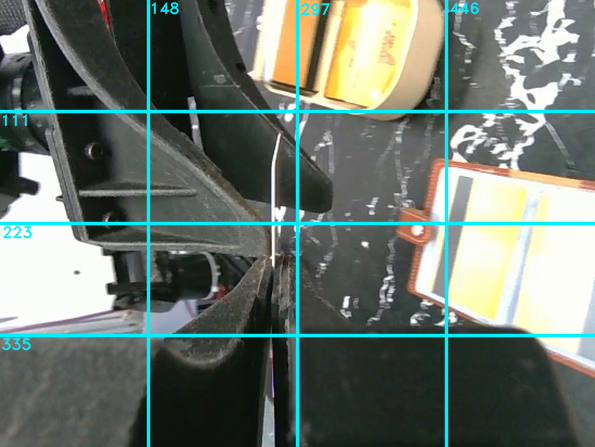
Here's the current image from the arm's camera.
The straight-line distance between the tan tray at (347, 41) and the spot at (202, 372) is 0.372 m.
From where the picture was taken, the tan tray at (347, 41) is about 0.369 m away.
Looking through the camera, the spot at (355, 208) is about 0.384 m away.
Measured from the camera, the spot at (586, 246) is 0.229 m away.
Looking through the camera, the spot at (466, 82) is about 0.296 m away.
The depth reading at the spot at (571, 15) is 0.244 m.
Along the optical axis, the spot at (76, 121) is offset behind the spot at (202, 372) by 0.118 m.
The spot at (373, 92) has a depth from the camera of 0.340 m.
